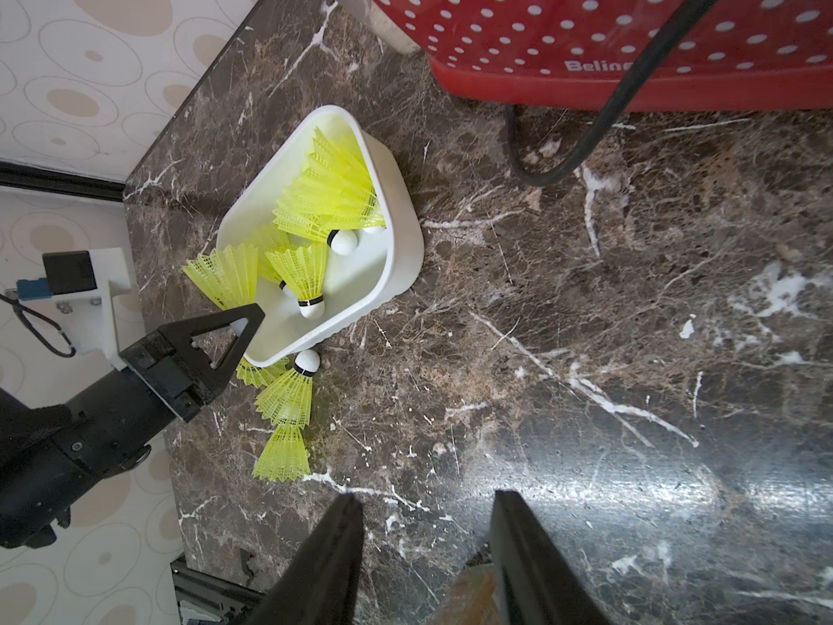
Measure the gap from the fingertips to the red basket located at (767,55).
225 mm away.
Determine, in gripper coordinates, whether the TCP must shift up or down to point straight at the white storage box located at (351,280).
The gripper should go down.
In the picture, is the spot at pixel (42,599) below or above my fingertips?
In the picture, the spot at pixel (42,599) is below the fingertips.
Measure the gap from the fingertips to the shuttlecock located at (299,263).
308 mm away.
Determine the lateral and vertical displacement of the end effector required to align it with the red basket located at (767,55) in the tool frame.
The sideways and vertical offset from the gripper's axis to the red basket located at (767,55) is 150 mm to the right and 113 mm up.
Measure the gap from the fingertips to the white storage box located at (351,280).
299 mm away.
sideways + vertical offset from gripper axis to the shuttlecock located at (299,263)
The gripper should go 134 mm to the left and 32 mm down.
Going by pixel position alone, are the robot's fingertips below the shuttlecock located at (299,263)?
Yes.
